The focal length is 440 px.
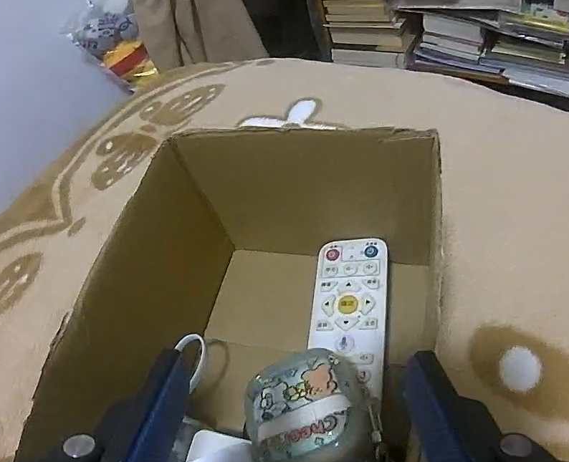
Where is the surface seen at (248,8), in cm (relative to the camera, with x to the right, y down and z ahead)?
(-10.1, -60.8, 109.6)

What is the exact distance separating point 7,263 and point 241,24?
0.89 m

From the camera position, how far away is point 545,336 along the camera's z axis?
0.22 m

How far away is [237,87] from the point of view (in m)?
0.49

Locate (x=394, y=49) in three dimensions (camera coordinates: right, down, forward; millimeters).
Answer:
(271, -453, 1011)

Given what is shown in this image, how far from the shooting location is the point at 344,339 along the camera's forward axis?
0.23m

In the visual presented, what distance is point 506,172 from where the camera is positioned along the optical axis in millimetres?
307

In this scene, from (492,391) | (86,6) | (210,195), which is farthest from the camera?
(86,6)

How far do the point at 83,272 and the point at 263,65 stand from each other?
33.2 centimetres

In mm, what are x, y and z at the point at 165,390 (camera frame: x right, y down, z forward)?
(-28, 37, 95)

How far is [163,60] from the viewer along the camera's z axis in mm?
1099

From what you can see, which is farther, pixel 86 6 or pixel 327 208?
pixel 86 6

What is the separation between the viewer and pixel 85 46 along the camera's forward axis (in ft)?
3.39

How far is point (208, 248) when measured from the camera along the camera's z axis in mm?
273

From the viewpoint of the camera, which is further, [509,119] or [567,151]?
[509,119]

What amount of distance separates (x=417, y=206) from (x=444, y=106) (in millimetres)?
204

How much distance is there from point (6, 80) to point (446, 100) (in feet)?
3.59

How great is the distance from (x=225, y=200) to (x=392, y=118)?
0.19 metres

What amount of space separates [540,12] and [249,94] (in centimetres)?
77.6

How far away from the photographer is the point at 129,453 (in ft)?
0.24

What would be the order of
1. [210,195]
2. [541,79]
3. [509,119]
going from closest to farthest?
[210,195] → [509,119] → [541,79]

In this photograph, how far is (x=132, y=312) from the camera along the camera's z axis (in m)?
0.21

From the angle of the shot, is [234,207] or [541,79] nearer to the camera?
[234,207]
